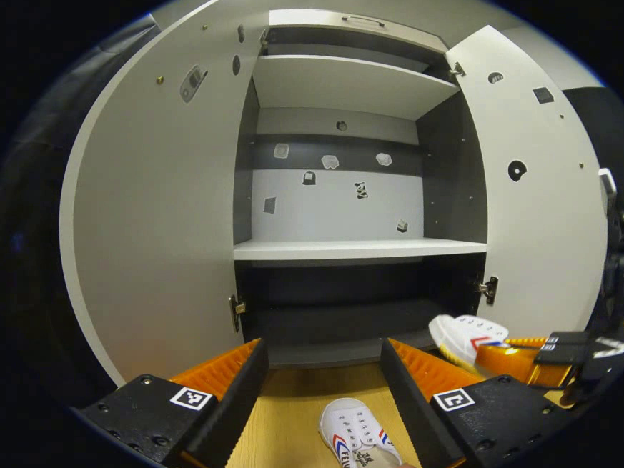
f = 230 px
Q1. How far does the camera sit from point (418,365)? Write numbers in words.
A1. ninety-four millimetres

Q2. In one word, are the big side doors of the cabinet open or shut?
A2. Open

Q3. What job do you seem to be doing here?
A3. Putting shoes in a cabinet

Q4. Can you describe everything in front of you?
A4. I'm facing a white and dark grey cabinet with shelves inside and stickers scattered over its doors and back panel. Below it is a light wooden surface with a white shoe that has red and blue stripes, and a similar shoe is at the right beside another orange and black gripper. My own two orange and black fingers, each with a square black-and-white marker nearby, reach in from the bottom.

